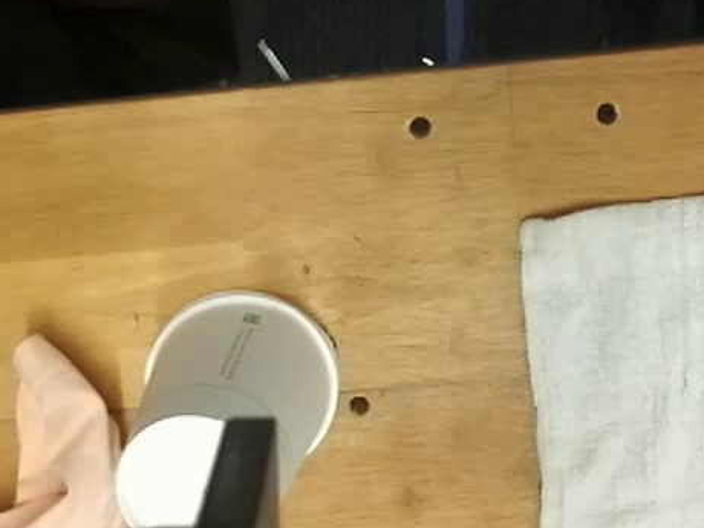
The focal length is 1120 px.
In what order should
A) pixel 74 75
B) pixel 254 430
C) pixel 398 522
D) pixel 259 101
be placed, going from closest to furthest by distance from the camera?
pixel 254 430 → pixel 259 101 → pixel 398 522 → pixel 74 75

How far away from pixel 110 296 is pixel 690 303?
268 millimetres

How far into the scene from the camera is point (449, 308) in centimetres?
51.8

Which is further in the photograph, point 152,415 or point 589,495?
point 589,495

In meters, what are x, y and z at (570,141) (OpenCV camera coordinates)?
(0.095, -0.053, 0.492)

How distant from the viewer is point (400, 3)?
1438 mm

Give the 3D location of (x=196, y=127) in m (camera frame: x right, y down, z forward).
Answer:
(-0.069, -0.061, 0.506)

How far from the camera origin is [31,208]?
52.3 centimetres

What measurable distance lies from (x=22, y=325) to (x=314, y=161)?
163 mm

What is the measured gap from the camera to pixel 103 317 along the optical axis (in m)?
0.534

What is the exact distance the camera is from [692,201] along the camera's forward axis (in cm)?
49.2

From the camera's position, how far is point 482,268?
511 mm

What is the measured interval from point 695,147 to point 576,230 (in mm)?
62

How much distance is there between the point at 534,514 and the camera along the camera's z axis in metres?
0.539

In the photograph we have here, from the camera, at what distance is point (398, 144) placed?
0.500 m

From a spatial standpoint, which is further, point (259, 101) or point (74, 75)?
point (74, 75)

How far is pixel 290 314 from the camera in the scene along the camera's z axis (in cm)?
51.9

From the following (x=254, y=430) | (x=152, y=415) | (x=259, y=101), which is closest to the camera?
(x=254, y=430)

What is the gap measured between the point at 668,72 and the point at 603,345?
0.409ft

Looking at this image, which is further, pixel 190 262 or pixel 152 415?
pixel 190 262

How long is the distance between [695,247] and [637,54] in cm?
8.9

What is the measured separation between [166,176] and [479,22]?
996 millimetres

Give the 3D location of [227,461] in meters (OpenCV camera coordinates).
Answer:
(-0.016, 0.025, 0.141)
